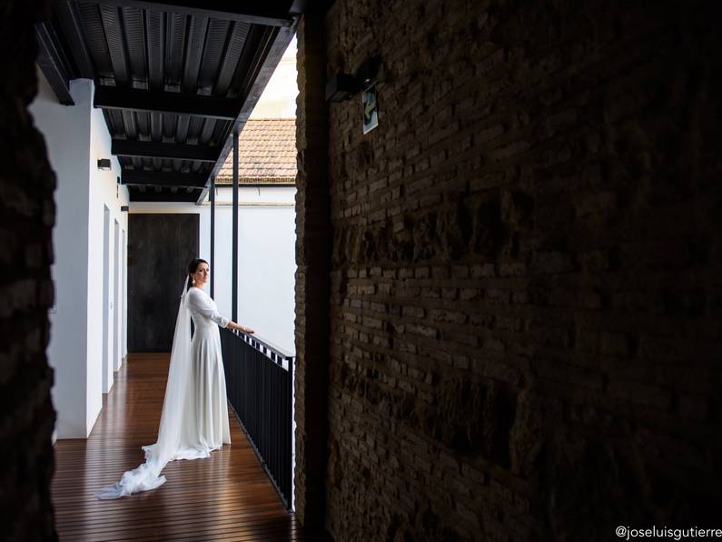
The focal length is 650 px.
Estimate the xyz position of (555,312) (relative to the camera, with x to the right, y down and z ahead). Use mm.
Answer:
(607, 129, 2011)

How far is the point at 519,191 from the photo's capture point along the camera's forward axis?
2.22 m

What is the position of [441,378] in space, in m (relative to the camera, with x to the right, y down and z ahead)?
(0.35, 0.46, 2.79)

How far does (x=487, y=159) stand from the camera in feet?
7.99

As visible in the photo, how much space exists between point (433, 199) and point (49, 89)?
517cm

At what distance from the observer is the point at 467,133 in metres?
2.59

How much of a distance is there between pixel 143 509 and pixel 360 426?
77.4 inches

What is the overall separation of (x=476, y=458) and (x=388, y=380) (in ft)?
3.08

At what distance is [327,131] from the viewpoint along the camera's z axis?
4.49 metres

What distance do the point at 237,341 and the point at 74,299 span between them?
1.80m

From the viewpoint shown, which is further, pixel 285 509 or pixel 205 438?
pixel 205 438

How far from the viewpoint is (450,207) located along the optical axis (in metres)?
2.69

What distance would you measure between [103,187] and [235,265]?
2.05 metres

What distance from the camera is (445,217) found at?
2734 millimetres

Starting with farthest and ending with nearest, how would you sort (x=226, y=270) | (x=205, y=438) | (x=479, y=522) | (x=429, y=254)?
(x=226, y=270) > (x=205, y=438) > (x=429, y=254) > (x=479, y=522)

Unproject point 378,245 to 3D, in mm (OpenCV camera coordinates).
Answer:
(95, -142, 3545)

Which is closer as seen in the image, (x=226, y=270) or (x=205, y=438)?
(x=205, y=438)

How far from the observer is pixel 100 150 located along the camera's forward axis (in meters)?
7.63

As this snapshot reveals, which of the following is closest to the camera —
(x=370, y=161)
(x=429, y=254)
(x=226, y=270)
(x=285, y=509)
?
(x=429, y=254)

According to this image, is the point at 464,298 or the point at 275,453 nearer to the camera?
the point at 464,298

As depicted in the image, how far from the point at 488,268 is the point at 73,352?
5424 millimetres

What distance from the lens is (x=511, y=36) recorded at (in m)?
2.27

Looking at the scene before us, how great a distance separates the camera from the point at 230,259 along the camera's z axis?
1451 cm
